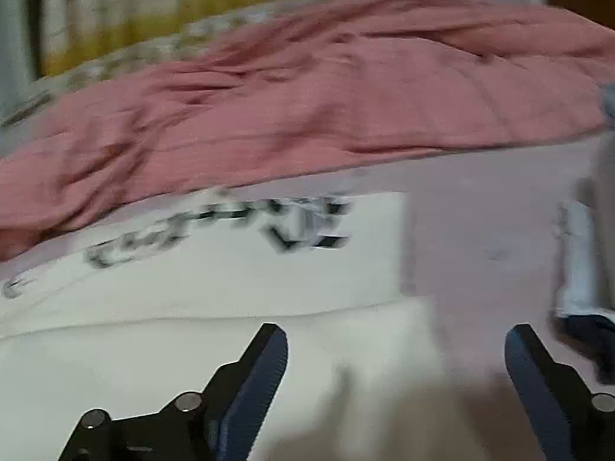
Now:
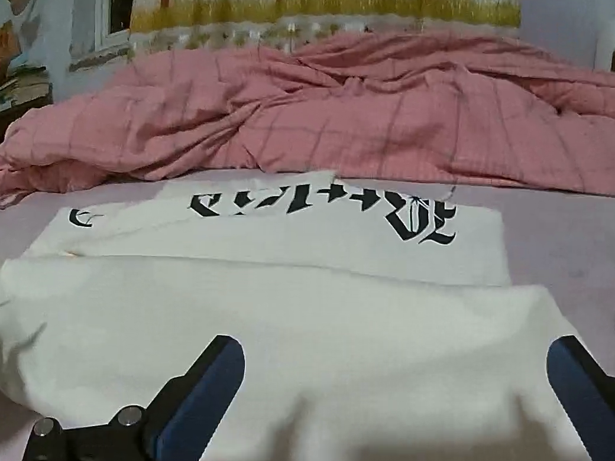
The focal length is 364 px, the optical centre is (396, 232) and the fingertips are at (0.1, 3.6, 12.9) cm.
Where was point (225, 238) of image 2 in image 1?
[115, 292]
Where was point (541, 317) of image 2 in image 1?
[408, 350]
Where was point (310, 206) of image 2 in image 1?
[188, 237]
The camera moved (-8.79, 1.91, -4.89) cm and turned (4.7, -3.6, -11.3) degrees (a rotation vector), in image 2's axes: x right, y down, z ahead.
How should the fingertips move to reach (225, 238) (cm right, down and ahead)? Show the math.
In image 1: (115, 292)
Lens distortion: too large to triangulate
Depth ≈ 30.0 cm
Right of the camera ≈ -15.3 cm
Down from the camera ≈ 0.6 cm
From the fingertips = (right, down, depth) - fingertips = (-15.3, 0.6, 30.0) - (0.1, 3.6, 12.9) = (-15.4, -3.0, 17.1) cm
Between the fingers? no
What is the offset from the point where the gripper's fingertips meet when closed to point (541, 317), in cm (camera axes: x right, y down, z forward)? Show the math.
In image 1: (408, 350)
Lens distortion: too large to triangulate
Depth ≈ 24.1 cm
Right of the camera ≈ 10.4 cm
Down from the camera ≈ 6.1 cm
From the fingertips = (right, down, depth) - fingertips = (10.4, 6.1, 24.1) - (0.1, 3.6, 12.9) = (10.3, 2.5, 11.2) cm
Between the fingers? no
